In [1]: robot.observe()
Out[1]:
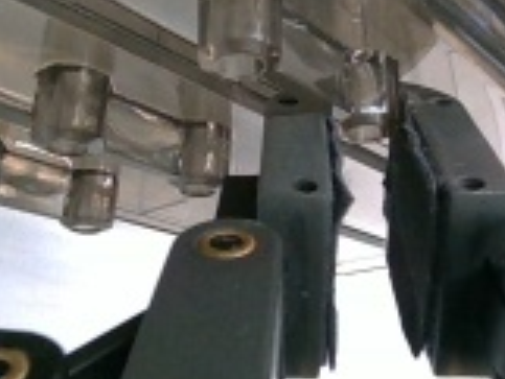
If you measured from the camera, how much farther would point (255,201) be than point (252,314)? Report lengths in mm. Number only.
26
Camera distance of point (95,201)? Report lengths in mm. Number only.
132
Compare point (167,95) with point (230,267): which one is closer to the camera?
point (230,267)
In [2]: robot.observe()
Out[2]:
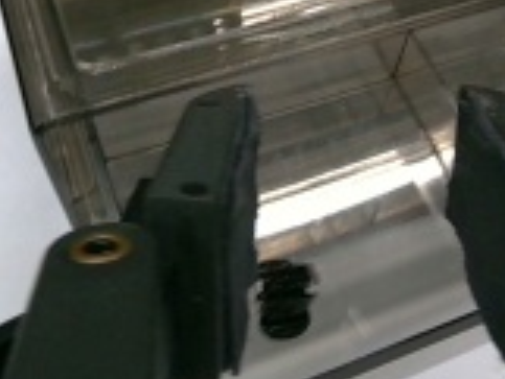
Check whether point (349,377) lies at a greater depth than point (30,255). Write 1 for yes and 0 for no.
0
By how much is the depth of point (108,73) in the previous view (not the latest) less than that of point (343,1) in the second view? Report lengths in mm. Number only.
47
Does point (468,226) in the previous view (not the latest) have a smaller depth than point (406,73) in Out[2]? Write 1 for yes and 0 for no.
1
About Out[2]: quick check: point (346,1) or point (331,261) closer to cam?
point (346,1)
